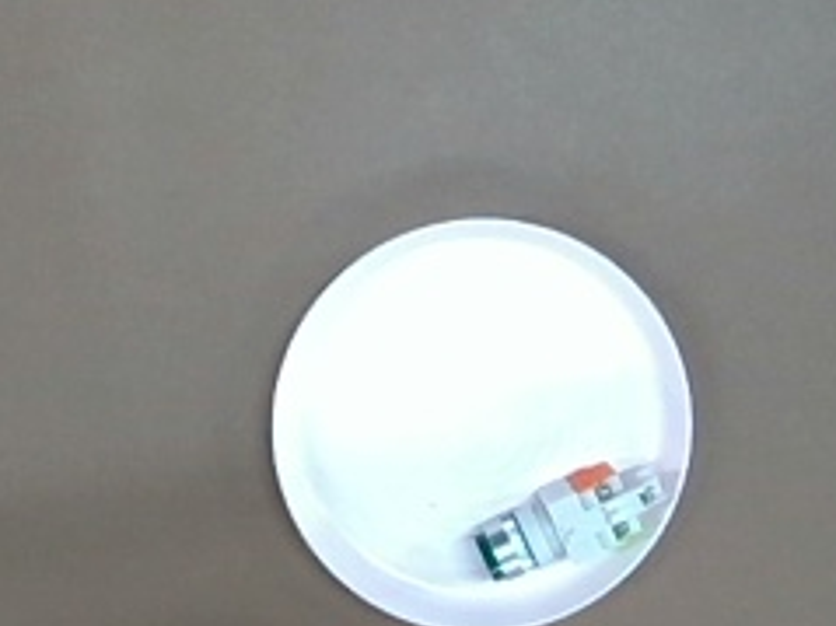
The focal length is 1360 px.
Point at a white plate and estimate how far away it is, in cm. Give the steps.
Location: (480, 358)
Edges: (274, 426), (690, 426)
Size in pixels = 690 - 274 = 416 px
True size ~ 18.5 cm
Depth = focal length * true size / size in pixels = 1360 * 18.5 / 416 = 60.5 cm
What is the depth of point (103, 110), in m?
0.603
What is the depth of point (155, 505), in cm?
62.3
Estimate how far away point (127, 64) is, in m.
0.600
